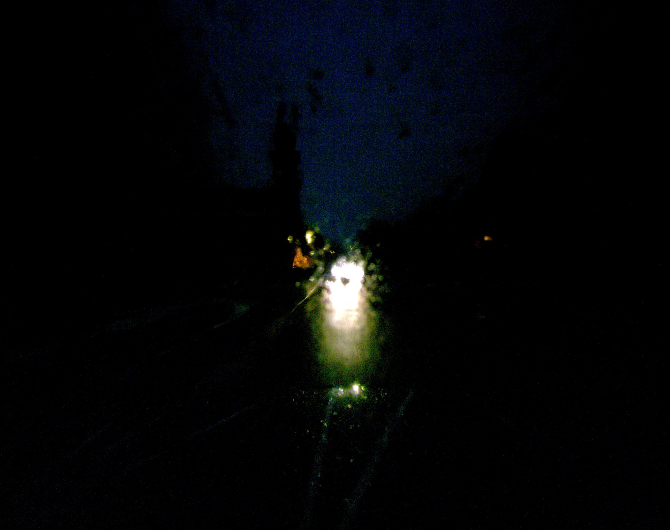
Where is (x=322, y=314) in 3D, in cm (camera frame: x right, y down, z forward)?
(-46, 160, 810)

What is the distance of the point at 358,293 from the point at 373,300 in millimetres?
2563

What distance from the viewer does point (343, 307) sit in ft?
29.9

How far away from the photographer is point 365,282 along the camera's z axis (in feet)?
66.8

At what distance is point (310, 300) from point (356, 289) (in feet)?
15.9

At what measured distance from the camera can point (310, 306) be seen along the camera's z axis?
953 cm

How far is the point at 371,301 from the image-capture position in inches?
408

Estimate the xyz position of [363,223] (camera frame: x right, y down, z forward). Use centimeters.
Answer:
(751, -1234, 6589)

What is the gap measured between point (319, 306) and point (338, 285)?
839cm

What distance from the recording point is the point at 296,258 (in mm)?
37546

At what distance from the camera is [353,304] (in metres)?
9.68

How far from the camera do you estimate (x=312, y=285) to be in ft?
56.9

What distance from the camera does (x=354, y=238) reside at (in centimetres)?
6667

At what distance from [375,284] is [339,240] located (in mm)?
17888

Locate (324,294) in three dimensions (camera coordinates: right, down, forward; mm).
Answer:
(-676, 1498, 13076)

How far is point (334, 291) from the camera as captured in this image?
47.9 ft
